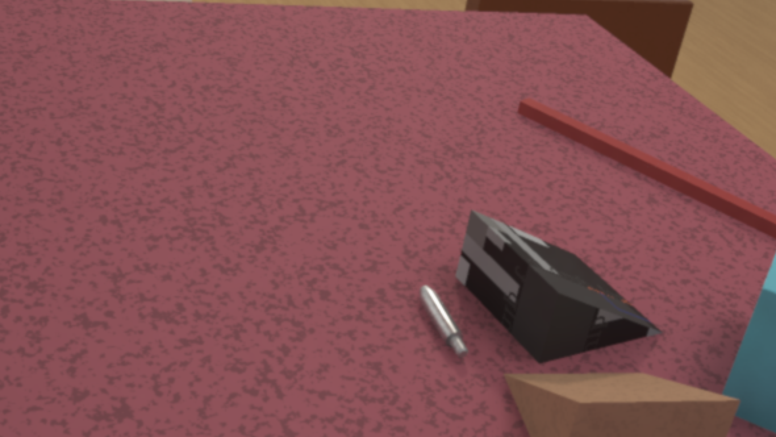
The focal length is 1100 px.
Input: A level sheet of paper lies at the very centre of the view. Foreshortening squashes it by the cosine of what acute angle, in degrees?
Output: 60°
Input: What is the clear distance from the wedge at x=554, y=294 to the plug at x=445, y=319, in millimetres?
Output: 24 mm
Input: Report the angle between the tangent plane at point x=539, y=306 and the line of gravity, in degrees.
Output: 0°
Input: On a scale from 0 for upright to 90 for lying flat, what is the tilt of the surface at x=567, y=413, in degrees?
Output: 0°
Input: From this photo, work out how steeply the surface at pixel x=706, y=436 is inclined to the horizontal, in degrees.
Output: 90°
